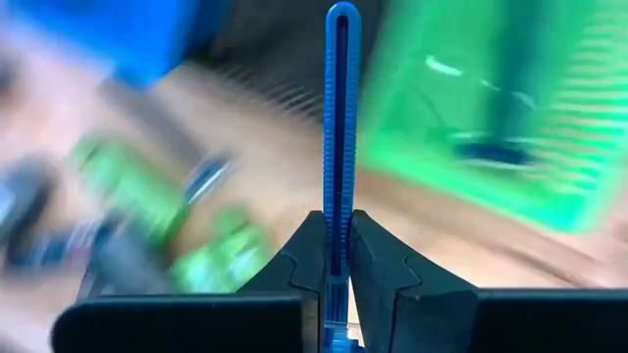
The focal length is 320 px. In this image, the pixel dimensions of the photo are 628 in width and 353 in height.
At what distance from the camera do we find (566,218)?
0.654 feet

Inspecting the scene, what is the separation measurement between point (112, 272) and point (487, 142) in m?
0.31

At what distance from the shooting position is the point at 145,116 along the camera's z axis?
0.24 meters

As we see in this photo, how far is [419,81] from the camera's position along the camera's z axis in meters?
0.20

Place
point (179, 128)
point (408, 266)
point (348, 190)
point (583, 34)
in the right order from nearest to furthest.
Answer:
1. point (408, 266)
2. point (348, 190)
3. point (583, 34)
4. point (179, 128)

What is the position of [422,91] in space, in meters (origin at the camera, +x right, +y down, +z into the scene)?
(0.068, -0.053, 0.198)

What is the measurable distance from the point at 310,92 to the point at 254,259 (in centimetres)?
13.2

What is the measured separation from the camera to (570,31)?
17.7 centimetres

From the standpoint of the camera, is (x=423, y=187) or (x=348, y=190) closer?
(x=348, y=190)

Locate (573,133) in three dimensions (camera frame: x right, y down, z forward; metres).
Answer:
(0.154, -0.026, 0.188)

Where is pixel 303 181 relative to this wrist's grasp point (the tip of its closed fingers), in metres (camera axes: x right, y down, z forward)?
(-0.018, -0.015, 0.117)

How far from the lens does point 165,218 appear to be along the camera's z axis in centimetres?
25.3

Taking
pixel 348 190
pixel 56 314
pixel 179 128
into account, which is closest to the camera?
pixel 348 190

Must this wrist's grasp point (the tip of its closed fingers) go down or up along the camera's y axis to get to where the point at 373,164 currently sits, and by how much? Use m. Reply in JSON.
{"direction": "up", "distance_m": 0.027}

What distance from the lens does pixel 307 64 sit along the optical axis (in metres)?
0.21

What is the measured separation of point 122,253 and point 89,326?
27.2 cm

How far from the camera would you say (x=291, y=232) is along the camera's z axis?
236mm

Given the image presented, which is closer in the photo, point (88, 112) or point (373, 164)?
point (373, 164)

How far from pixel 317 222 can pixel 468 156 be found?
5.72 inches

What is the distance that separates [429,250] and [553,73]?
0.430ft

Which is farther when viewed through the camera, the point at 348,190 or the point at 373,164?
the point at 373,164

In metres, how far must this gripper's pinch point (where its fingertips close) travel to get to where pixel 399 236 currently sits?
0.13

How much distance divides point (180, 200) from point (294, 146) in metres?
0.10

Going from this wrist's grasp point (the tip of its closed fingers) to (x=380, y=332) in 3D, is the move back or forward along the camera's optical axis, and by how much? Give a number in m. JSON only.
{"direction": "back", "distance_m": 0.034}

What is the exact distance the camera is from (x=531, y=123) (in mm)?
190

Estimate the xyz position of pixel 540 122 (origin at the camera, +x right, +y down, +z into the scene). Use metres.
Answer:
(0.136, -0.033, 0.189)

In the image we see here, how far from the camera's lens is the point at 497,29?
18.4cm
